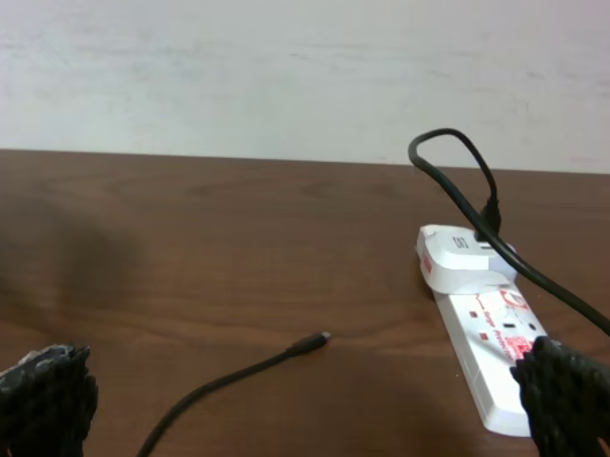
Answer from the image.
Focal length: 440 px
Question: How far is the point at (37, 166) from where the picture was taken in cm? Roughly is fine. Return JSON.
Answer: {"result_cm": 57}

Question: Where along the depth axis is the point at (344, 308), counting from the camera in cm? Roughly is fine. Return JSON.
Answer: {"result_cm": 35}

Question: What's the depth to the point at (301, 193) in cm? Roughly is fine. Return JSON.
Answer: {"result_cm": 52}

Question: Need to know if the point at (311, 140) is further from the camera than the point at (428, 19). Return JSON.
Answer: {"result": true}

Question: Please report the distance between the lens and the point at (288, 59). Measure in cm. Roughly is fine. Return JSON.
Answer: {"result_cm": 54}

Question: Tell me the distance from the viewpoint to the point at (400, 216). Measure in cm. Roughly is fine. Return JSON.
Answer: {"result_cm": 48}

Question: What is the distance between the point at (37, 166) and the point at (428, 19), measured point to point in cm? Roughly is fine. Return JSON.
Answer: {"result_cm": 53}

